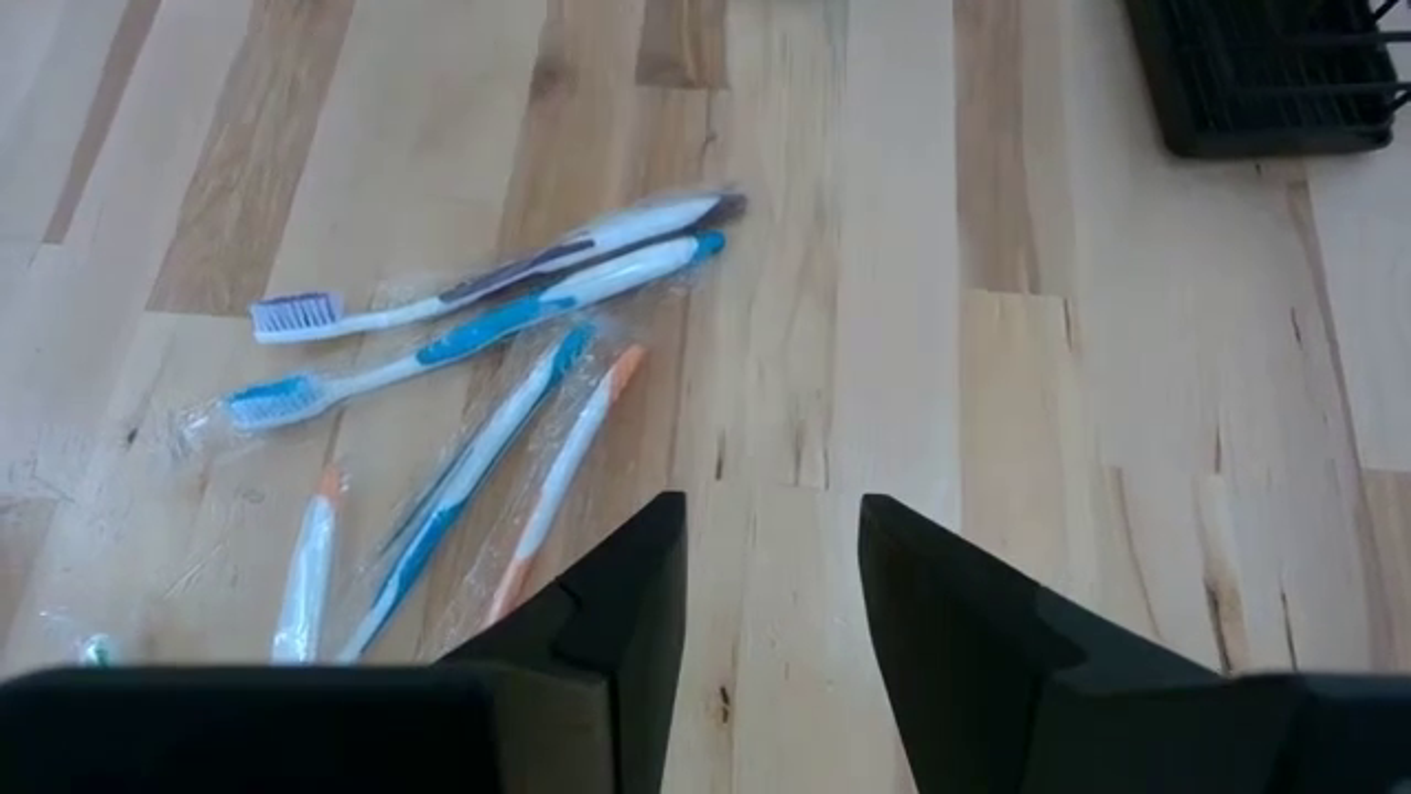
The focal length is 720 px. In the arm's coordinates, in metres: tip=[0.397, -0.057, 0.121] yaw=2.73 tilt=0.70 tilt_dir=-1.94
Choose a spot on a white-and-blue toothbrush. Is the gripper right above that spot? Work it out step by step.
White-and-blue toothbrush: pixel (433, 519)
Spot straight below the gripper: (750, 592)
Offset right in the picture ≈ -0.105 m
Offset up in the picture ≈ 0.023 m
Picture right, in the arm's axes = (cos(yaw), sin(yaw)) = (cos(2.73), sin(2.73)) = (-0.916, 0.400)
Picture up, in the arm's axes = (-sin(yaw), cos(yaw)) = (-0.400, -0.916)
Move = offset right * picture right + offset up * picture up = -0.105 * (-0.916, 0.400) + 0.023 * (-0.400, -0.916) = (0.087, -0.063) m
New position = tip + move = (0.397, -0.057) + (0.087, -0.063) = (0.484, -0.120) m
Distance to move = sqrt(0.087^2 + (-0.063)^2) = 0.107 m
Lined up (within 0.02 m)? 0.107 >= 0.02, so no
